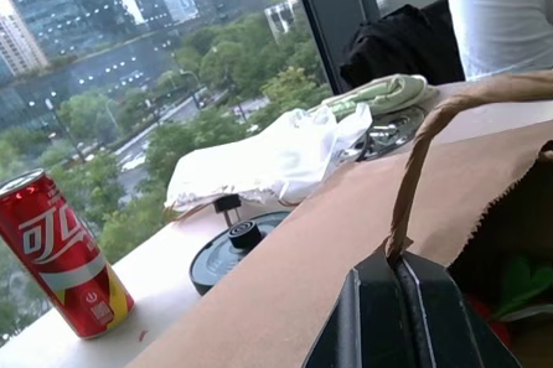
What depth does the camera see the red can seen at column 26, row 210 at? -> That's 15.7 inches.
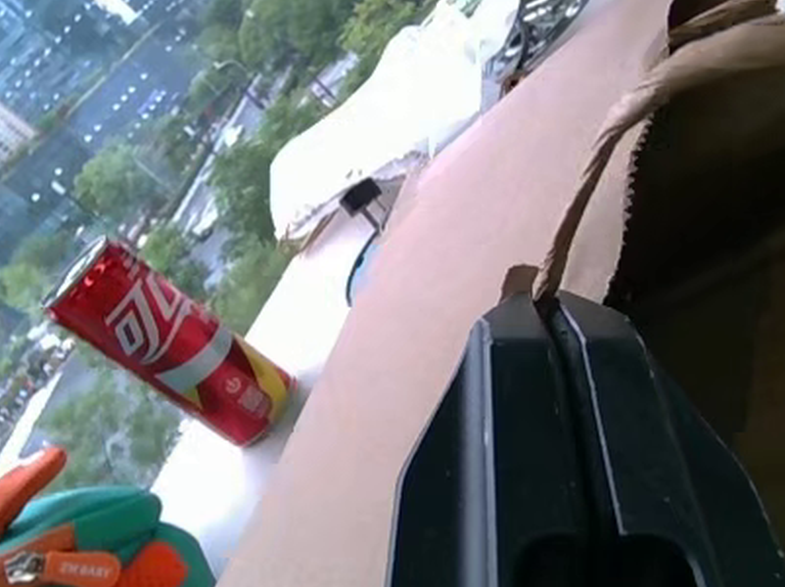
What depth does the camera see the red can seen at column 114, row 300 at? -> That's 17.2 inches.
